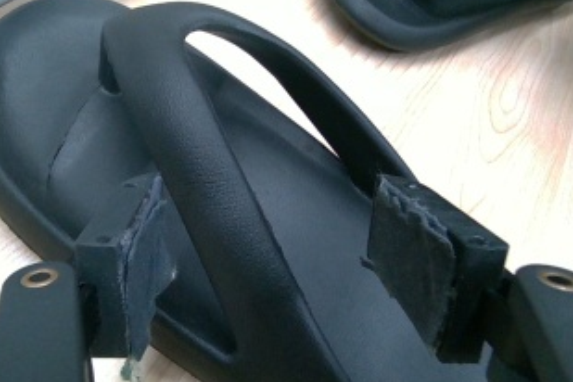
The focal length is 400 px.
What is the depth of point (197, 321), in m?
0.13
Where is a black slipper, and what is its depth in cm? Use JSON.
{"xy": [93, 104], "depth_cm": 16.9}
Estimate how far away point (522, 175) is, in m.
0.24
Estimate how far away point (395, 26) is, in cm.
24.4
